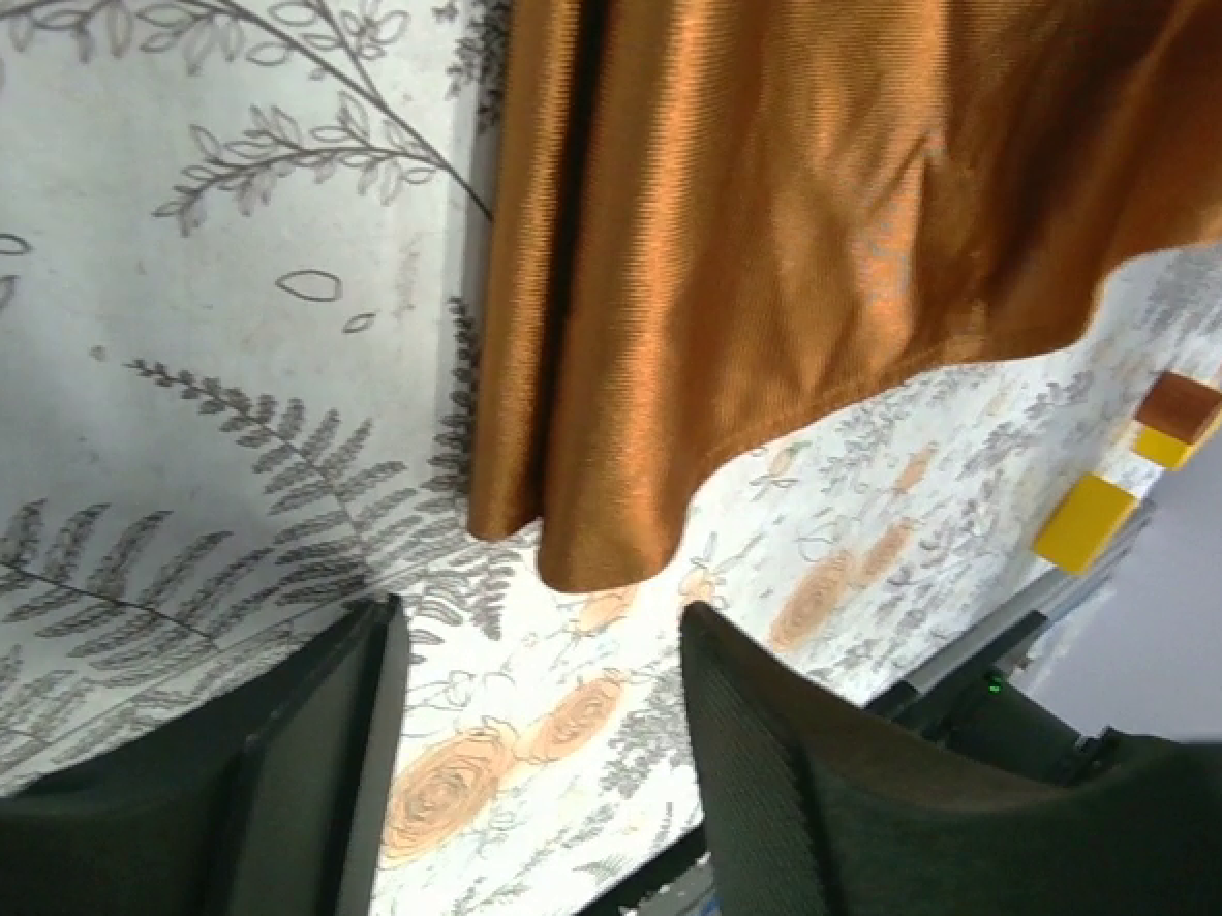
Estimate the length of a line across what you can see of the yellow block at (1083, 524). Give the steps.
Physical span ≈ 5.1 cm
Edges: (1055, 564), (1113, 484)
Span in pixels = √((1113 - 1055)² + (564 - 484)²) = 99 px
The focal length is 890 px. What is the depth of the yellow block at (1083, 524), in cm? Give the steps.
Depth = focal length · physical span / span in pixels = 890 · 5.1 / 99 = 45.8 cm
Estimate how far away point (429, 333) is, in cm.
12.5
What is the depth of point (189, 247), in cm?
9.6
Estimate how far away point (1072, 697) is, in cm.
81.3
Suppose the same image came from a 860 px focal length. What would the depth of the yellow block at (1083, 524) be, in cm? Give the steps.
Depth = focal length · physical span / span in pixels = 860 · 5.1 / 99 = 44.3 cm
